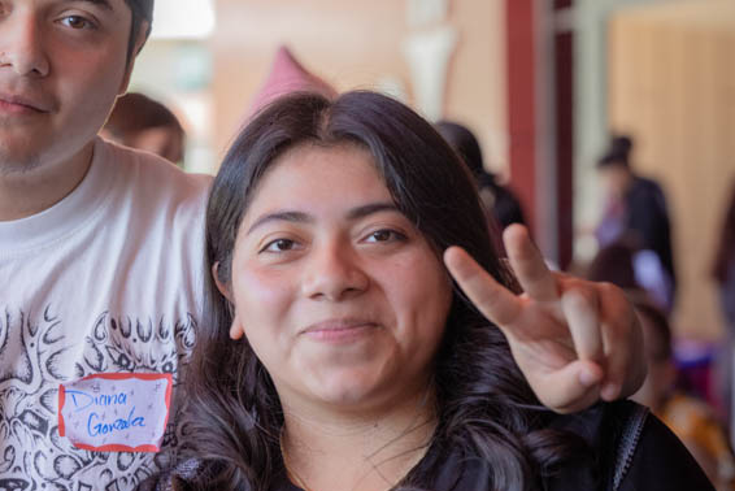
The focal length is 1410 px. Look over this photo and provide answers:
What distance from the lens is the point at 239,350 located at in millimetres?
1434

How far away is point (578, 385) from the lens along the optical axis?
3.82 ft

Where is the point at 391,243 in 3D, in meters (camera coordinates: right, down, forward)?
(0.02, 0.00, 1.26)

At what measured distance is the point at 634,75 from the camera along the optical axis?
12450 millimetres

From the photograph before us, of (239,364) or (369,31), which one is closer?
(239,364)

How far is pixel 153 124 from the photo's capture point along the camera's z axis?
9.06 ft

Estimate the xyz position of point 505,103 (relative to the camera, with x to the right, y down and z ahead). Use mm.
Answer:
(912, -938, 9292)

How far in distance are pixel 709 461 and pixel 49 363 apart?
173 cm

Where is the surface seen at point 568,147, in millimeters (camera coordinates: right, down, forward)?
(1327, -648, 9317)

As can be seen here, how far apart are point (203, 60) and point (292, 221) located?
51.7 ft

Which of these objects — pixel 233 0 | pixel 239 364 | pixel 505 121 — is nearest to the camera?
pixel 239 364

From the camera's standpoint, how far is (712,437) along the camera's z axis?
2.96 metres

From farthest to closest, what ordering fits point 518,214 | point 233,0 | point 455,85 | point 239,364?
point 233,0
point 455,85
point 518,214
point 239,364

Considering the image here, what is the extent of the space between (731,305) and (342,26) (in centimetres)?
1029

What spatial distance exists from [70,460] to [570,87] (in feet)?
26.8

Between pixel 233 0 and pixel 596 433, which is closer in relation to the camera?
pixel 596 433

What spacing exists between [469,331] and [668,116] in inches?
461

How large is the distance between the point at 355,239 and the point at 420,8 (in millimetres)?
8305

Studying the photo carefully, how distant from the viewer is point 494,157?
35.3 feet

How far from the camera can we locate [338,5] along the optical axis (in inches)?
632

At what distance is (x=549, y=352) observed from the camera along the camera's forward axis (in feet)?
3.93

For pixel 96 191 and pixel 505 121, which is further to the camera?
pixel 505 121

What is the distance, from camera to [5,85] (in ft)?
4.48
